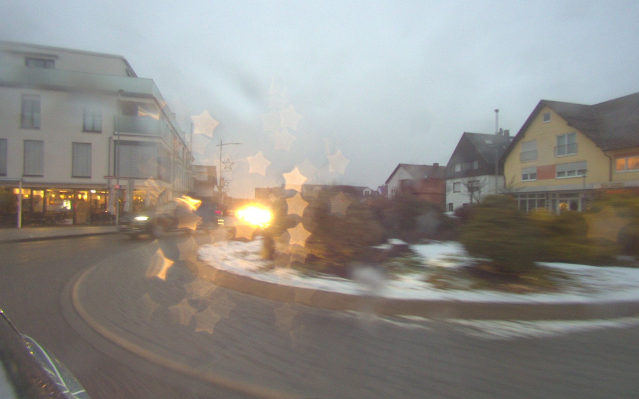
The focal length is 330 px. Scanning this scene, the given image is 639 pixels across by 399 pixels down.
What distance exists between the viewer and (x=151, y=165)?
24586mm

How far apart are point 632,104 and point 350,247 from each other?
38803 mm

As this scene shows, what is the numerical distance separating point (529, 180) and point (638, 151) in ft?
33.5

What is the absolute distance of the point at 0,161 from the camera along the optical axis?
22495 millimetres

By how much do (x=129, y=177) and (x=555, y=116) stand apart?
1544 inches

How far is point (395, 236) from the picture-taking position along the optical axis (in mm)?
8480

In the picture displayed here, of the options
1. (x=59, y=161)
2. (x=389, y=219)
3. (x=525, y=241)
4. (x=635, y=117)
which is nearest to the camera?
(x=525, y=241)

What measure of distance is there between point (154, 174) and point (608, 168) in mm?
37111

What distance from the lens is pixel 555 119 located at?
33.1 meters

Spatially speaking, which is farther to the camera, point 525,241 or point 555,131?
point 555,131

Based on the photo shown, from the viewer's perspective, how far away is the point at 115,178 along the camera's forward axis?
2062 cm

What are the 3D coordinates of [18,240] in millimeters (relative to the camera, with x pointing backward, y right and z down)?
(-14217, -12686, 1744)

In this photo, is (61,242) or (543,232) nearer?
(543,232)

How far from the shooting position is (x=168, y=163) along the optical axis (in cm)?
2845

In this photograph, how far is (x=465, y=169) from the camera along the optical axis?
4781cm

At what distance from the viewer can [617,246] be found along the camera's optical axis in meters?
5.59

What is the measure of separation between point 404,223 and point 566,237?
3398 millimetres

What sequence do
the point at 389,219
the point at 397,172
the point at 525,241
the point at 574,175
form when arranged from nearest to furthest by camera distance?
the point at 525,241 → the point at 389,219 → the point at 574,175 → the point at 397,172

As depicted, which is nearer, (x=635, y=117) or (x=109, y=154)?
(x=109, y=154)

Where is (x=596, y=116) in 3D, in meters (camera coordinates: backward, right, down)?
(-32.92, 27.94, -7.92)

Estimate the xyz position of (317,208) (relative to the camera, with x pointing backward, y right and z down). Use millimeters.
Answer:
(-6427, 59, 199)

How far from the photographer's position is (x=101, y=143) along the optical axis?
2392 cm

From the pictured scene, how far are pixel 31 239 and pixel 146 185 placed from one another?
34.2 feet
